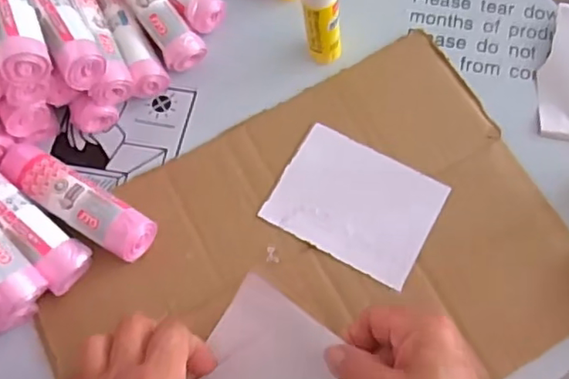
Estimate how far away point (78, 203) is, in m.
0.386
